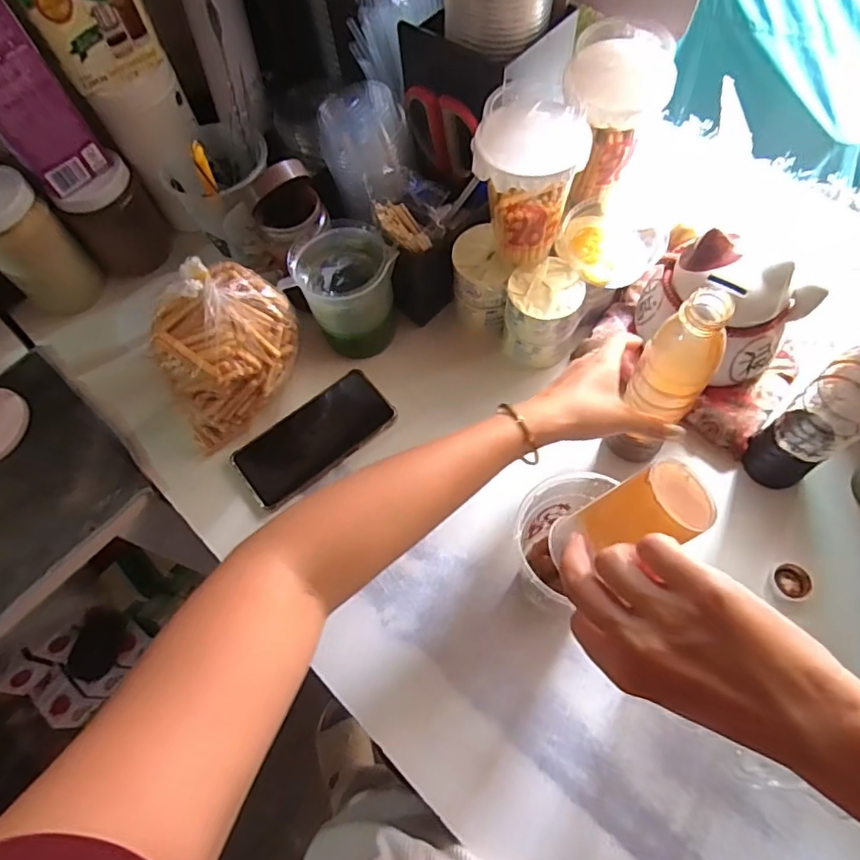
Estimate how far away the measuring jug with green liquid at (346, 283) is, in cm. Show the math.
Edges: (350, 223), (350, 359)
Physical size ~ 14.7 cm
Size in pixels = 359 - 223 = 136 px
Focal length ~ 550 px
Depth = focal length * physical size / size in pixels = 550 * 14.7 / 136 = 59.4 cm
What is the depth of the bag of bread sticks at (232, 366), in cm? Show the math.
Edges: (221, 260), (221, 448)
Physical size ~ 18.6 cm
Size in pixels = 448 - 260 = 188 px
Depth = focal length * physical size / size in pixels = 550 * 18.6 / 188 = 54.4 cm
